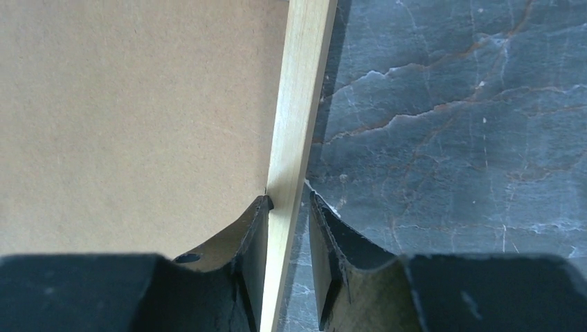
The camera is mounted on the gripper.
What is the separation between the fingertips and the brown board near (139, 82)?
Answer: Approximately 106 mm
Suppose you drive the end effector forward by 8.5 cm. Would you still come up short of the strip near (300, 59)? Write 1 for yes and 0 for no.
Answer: 0
